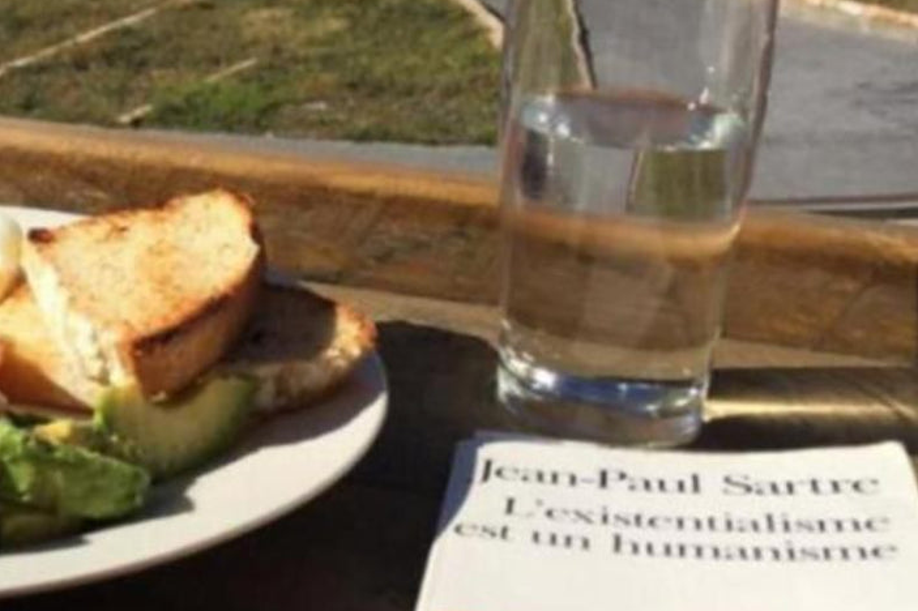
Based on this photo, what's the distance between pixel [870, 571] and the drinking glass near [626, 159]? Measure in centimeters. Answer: 14.9
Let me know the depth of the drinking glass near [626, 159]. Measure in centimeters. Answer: 76.1
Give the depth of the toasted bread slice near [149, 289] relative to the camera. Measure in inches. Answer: 28.5
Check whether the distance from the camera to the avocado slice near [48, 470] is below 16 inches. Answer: No
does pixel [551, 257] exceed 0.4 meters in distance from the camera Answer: Yes
